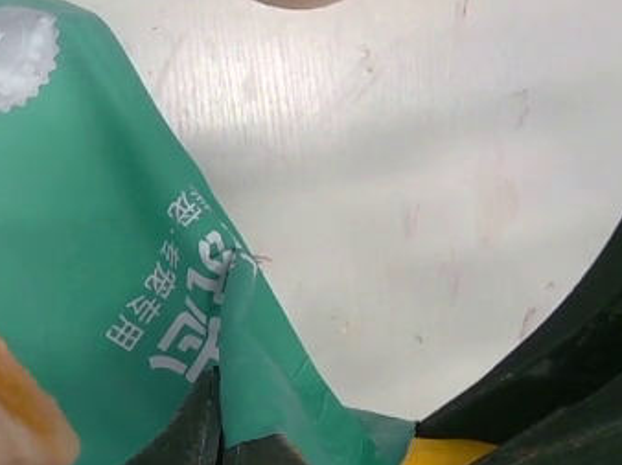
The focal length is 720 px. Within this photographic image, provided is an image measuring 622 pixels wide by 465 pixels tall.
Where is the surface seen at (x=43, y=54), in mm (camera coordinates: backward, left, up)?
(-218, 81, 54)

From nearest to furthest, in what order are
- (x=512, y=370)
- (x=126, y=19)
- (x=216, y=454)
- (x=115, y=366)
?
1. (x=216, y=454)
2. (x=115, y=366)
3. (x=512, y=370)
4. (x=126, y=19)

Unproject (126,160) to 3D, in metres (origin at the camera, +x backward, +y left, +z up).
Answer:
(-0.203, 0.052, 0.020)

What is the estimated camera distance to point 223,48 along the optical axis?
44.1 cm

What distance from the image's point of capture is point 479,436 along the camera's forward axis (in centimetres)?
23.0

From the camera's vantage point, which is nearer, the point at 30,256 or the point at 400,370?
the point at 30,256

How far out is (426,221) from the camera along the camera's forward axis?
51.4 centimetres

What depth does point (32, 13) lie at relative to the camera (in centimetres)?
22.3

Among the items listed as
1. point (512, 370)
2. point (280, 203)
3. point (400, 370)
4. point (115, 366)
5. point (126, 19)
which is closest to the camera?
point (115, 366)

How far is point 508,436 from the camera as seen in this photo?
0.231 meters

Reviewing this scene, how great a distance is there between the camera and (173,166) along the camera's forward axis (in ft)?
0.648

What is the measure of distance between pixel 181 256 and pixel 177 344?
0.023 m

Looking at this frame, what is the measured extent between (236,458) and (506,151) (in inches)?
18.79

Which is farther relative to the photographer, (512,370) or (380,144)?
(380,144)

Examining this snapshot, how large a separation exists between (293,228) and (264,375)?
33.2 cm

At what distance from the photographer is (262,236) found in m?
0.459

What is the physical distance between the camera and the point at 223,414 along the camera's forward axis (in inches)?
4.65

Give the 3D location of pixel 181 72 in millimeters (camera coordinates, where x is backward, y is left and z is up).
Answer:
(-430, 77, 94)

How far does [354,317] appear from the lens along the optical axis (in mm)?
493

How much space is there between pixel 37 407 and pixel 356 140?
0.324m

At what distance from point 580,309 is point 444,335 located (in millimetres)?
308

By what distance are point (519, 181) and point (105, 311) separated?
16.27 inches

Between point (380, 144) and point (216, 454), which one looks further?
point (380, 144)
